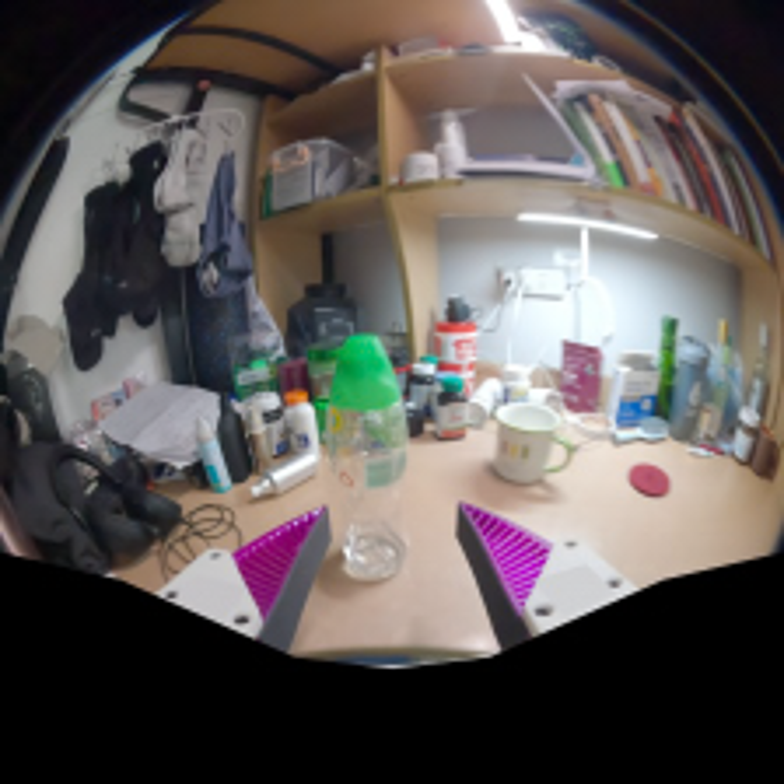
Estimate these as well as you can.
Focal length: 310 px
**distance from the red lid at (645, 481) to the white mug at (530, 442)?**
approx. 23.5 centimeters

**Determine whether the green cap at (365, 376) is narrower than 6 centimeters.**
yes

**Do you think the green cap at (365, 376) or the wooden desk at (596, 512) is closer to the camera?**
the green cap

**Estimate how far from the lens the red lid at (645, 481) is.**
approx. 34.0 centimeters

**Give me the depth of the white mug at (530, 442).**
approx. 37.5 centimeters

